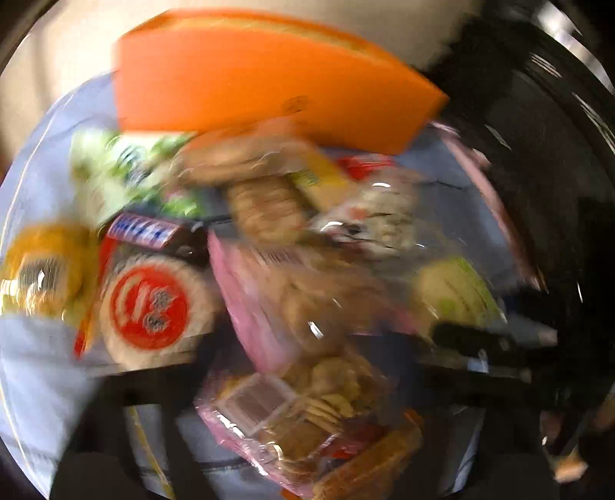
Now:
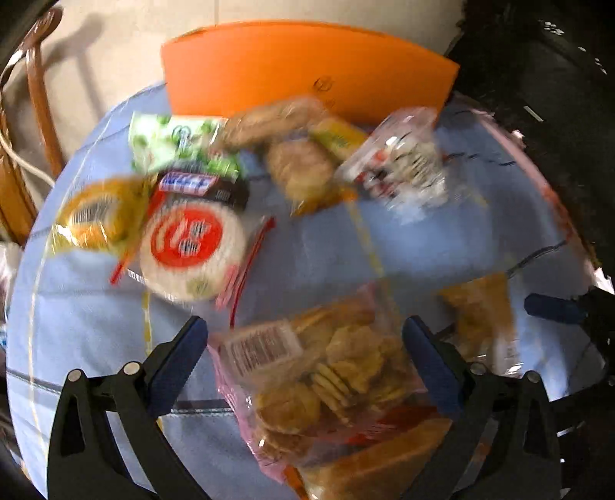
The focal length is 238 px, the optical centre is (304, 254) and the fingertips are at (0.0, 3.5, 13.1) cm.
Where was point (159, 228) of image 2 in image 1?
[118, 294]
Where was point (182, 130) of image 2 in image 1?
[134, 154]
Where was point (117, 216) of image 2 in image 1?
[69, 278]
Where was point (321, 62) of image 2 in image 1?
[297, 78]
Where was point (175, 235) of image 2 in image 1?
[136, 305]
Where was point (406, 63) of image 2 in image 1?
[387, 86]
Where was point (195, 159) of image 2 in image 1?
[149, 198]
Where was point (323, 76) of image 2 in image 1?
[299, 95]
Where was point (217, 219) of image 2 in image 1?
[181, 286]
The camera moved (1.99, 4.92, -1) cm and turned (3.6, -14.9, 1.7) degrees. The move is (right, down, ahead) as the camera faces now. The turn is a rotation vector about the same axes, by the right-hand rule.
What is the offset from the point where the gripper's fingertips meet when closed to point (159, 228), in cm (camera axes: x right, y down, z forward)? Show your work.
In image 1: (118, 294)
Lens distortion: too large to triangulate
Depth ≈ 13.3 cm
Right of the camera ≈ -9.4 cm
Down from the camera ≈ -1.6 cm
Offset = (right, down, depth) − fingertips = (-9.4, -1.6, 13.3) − (0.0, 3.5, 13.1) = (-9.4, -5.1, 0.2) cm
Is that point where the fingertips would close? no
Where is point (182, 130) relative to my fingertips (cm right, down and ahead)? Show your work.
In image 1: (134, 154)
Lens distortion: too large to triangulate
Depth ≈ 17.4 cm
Right of the camera ≈ -11.1 cm
Down from the camera ≈ -11.2 cm
Offset = (right, down, depth) − fingertips = (-11.1, -11.2, 17.4) − (0.0, 3.5, 13.1) = (-11.1, -14.7, 4.3) cm
Is that point where the fingertips would close? no
